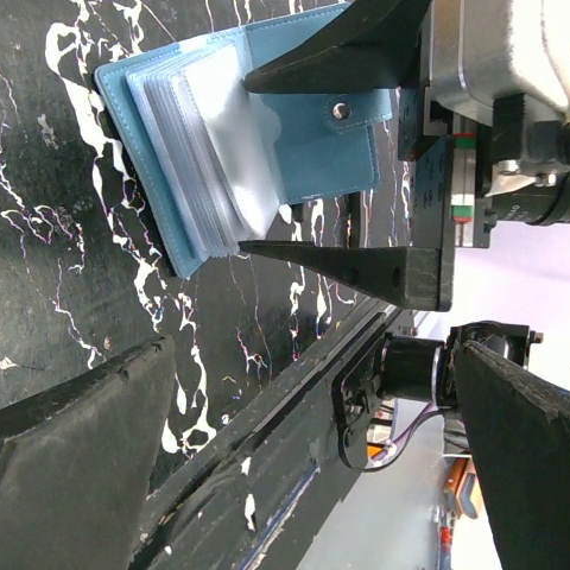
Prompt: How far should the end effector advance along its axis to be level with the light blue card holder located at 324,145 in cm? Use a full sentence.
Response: Moving straight along its axis, the tool tip reaches the level of the light blue card holder located at 324,145 after 16.9 cm.

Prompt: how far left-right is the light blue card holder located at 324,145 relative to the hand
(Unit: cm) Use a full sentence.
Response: The left-right offset of the light blue card holder located at 324,145 with respect to the end effector is 0.4 cm right.

